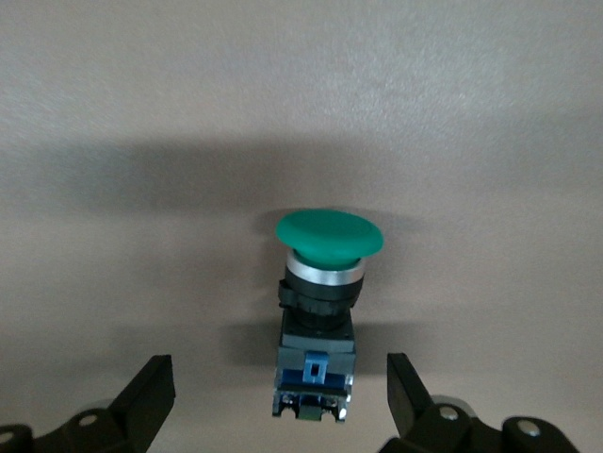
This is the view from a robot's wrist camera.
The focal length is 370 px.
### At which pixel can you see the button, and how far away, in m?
(x=318, y=311), 0.131 m

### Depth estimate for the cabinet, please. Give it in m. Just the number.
no cabinet visible

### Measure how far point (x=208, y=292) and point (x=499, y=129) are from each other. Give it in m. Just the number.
0.140

